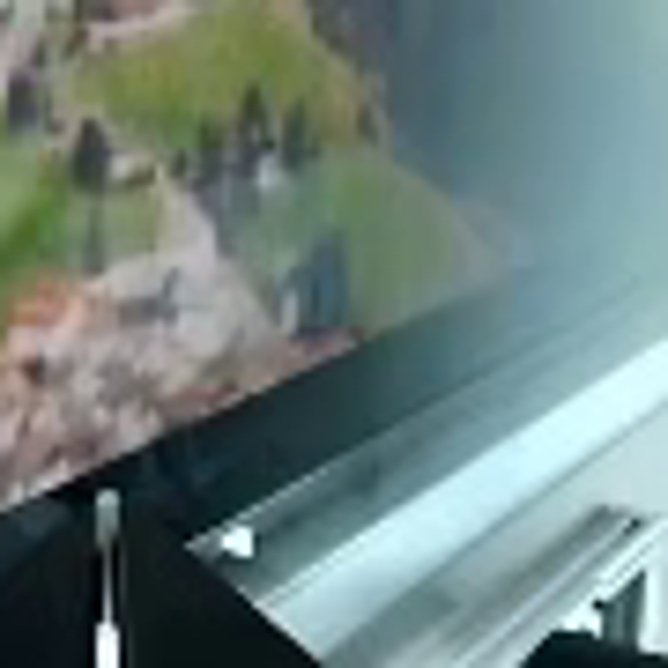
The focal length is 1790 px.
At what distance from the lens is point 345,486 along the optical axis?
713mm

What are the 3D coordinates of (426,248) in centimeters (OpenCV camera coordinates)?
(3.8, -3.5, 74.5)

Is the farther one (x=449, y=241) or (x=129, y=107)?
(x=449, y=241)

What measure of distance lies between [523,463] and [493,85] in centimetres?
18.9

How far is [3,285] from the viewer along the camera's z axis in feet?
1.597

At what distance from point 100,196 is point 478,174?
0.285 m

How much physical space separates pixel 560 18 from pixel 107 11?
0.358 metres

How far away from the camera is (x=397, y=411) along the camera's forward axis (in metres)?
0.755

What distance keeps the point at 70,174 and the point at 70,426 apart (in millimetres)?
79

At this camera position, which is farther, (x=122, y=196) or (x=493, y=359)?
(x=493, y=359)

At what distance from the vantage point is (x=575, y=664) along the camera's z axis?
0.834 metres

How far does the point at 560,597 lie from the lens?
34.73 inches

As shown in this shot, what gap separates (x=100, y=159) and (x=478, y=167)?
0.286 m

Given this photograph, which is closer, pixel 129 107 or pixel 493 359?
pixel 129 107

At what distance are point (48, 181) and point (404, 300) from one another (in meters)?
0.268

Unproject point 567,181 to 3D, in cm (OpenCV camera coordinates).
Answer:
(11.0, -7.3, 86.8)

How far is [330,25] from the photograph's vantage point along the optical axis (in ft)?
2.053

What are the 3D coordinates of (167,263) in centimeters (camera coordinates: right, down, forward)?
(-5.3, -2.2, 56.2)

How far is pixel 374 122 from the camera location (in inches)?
26.49

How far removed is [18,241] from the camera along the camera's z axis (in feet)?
1.604

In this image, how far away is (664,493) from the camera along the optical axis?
1063 mm
